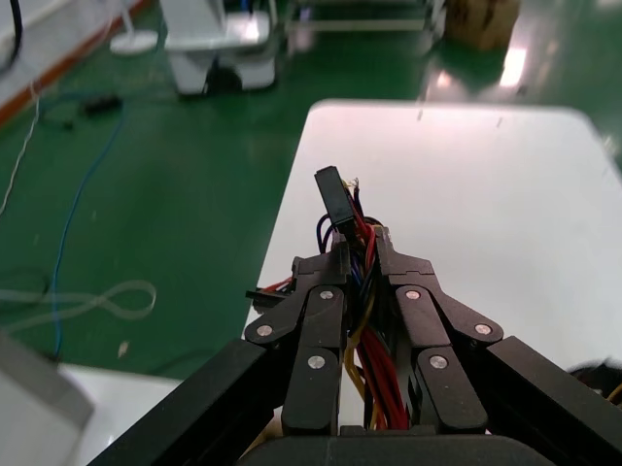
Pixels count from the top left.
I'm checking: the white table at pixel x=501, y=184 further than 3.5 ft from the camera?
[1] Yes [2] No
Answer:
2
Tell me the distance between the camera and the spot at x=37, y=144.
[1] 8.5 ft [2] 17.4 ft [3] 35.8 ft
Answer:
1
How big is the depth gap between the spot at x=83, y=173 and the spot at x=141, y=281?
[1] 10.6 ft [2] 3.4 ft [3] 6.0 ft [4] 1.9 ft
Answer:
4
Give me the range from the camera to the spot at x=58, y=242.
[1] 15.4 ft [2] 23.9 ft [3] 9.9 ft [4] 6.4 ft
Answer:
4
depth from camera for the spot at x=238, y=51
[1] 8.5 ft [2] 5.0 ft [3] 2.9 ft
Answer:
1
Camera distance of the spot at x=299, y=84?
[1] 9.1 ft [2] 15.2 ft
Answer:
1
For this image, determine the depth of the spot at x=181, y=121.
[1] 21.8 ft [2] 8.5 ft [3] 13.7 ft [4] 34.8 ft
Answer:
2
